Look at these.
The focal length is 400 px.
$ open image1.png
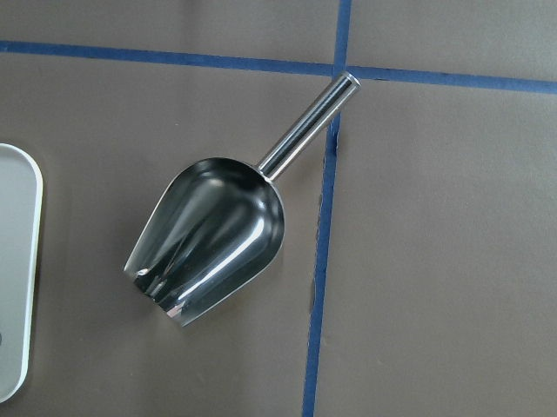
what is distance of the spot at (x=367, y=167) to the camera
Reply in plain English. The spot at (x=367, y=167) lies at roughly 13.3 inches from the camera.
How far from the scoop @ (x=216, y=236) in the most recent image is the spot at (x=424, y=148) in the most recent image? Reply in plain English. The straight-line distance between the spot at (x=424, y=148) in the most recent image and the scoop @ (x=216, y=236) in the most recent image is 7.3 inches.
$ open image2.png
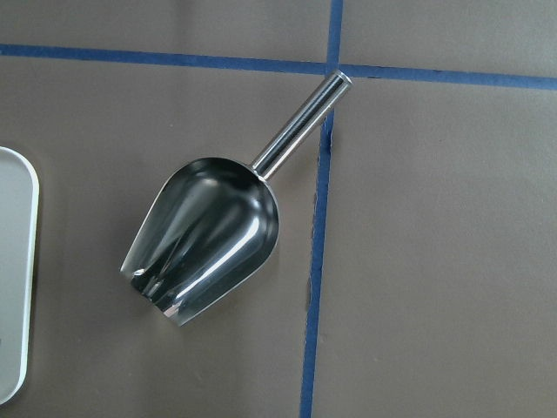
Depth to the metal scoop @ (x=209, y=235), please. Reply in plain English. From where the picture was taken, the metal scoop @ (x=209, y=235) is about 12.5 inches away.
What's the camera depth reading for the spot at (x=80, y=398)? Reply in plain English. The camera is separated from the spot at (x=80, y=398) by 13.8 inches.
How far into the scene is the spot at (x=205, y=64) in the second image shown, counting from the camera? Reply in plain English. Along the camera's viewing axis, the spot at (x=205, y=64) in the second image shown is 13.5 inches out.
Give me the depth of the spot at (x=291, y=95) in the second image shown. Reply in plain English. Seen from the camera, the spot at (x=291, y=95) in the second image shown lies at a depth of 13.5 inches.
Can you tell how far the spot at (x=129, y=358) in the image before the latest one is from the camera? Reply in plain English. The z-distance from the camera to the spot at (x=129, y=358) in the image before the latest one is 13.6 inches.
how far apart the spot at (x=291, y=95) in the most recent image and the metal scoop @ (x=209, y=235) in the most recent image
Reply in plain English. Going straight from the spot at (x=291, y=95) in the most recent image to the metal scoop @ (x=209, y=235) in the most recent image covers 5.4 inches.
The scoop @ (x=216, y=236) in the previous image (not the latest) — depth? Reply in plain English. The scoop @ (x=216, y=236) in the previous image (not the latest) sits 12.5 inches from the camera.
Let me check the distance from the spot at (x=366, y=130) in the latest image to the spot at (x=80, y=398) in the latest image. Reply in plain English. Going straight from the spot at (x=366, y=130) in the latest image to the spot at (x=80, y=398) in the latest image covers 13.4 inches.
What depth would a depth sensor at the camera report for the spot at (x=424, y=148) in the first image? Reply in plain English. The spot at (x=424, y=148) in the first image lies at roughly 13.3 inches from the camera.
